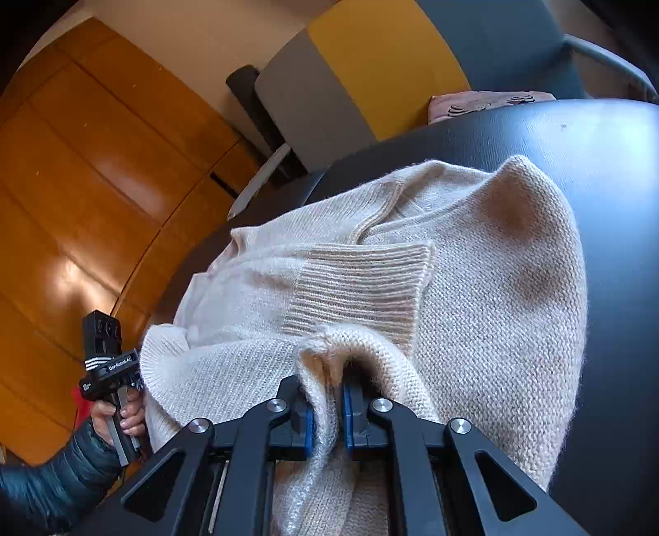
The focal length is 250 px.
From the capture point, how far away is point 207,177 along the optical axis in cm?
127.5

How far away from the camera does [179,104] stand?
106.5 centimetres

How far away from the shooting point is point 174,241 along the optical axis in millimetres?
1177

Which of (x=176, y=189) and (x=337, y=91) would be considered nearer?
(x=337, y=91)

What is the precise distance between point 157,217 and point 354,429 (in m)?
1.439

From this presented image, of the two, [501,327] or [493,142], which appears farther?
[493,142]

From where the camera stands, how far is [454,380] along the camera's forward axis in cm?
9.8

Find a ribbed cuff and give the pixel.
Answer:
(363, 285)

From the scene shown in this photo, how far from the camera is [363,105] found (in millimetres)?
682

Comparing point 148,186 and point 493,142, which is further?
point 148,186

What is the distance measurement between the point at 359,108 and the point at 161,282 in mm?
1212

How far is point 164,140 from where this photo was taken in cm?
105.7

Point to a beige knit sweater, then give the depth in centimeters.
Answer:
(494, 289), 11.0 centimeters

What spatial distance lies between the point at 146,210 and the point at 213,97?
82.9cm

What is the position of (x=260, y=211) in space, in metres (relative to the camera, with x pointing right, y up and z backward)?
(-0.131, 0.151, -0.468)

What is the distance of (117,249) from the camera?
37.18 inches

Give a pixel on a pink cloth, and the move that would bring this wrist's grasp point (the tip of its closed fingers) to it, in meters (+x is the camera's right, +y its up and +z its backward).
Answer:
(486,103), offset (0.382, 0.485, -0.272)

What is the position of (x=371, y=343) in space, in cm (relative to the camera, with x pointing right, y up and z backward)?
(1.7, -2.1, -9.5)

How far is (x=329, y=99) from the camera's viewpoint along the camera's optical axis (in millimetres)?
715

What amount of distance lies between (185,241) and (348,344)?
4.599ft

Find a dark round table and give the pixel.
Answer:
[610,173]
